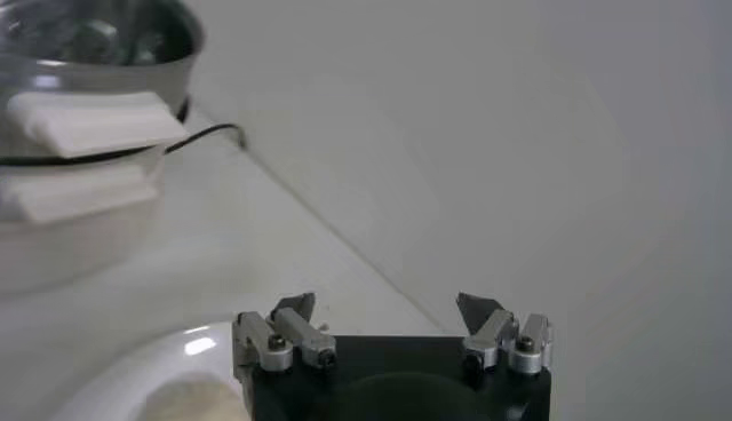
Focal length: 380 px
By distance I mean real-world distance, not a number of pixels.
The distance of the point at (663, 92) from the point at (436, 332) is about 37 cm.
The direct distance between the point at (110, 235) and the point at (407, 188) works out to 33 cm.
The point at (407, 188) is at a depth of 50 cm.
